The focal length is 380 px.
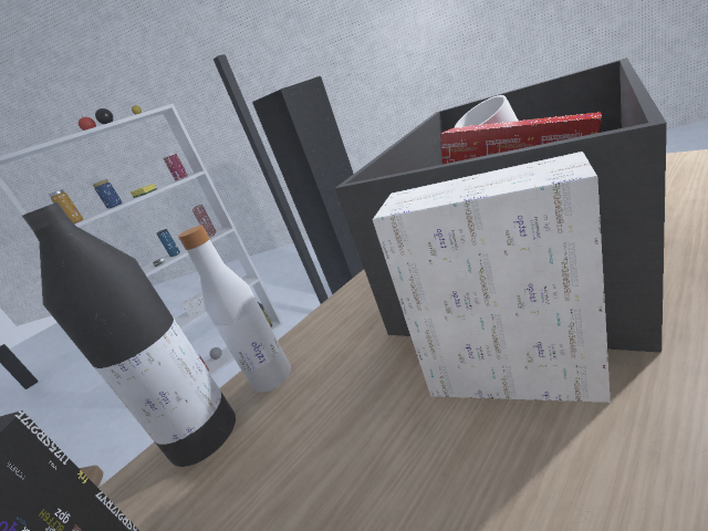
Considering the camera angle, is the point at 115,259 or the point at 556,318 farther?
the point at 115,259

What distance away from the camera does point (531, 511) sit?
0.927ft

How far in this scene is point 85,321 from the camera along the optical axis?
13.79 inches

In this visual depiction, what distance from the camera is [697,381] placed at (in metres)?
0.328

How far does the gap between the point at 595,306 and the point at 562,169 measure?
0.110 metres

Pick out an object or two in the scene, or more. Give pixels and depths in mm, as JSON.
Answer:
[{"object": "bottle", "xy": [237, 315], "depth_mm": 460}, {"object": "box", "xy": [503, 281], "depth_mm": 310}]

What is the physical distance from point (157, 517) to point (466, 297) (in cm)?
38.4

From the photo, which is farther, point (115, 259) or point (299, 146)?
point (299, 146)

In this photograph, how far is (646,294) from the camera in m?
0.342

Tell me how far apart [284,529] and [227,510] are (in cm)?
7.2

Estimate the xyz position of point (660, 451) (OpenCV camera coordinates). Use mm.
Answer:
(236, 143, 289)

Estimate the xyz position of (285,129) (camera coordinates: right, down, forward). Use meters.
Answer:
(-0.323, -0.644, 1.788)

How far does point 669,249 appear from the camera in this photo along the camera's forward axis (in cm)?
49.3

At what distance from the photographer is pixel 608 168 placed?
305 millimetres

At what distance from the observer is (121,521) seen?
0.290 meters

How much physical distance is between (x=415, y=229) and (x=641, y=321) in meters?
0.241

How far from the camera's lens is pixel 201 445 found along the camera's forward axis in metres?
0.431

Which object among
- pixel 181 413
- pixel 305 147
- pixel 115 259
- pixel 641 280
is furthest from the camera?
pixel 305 147
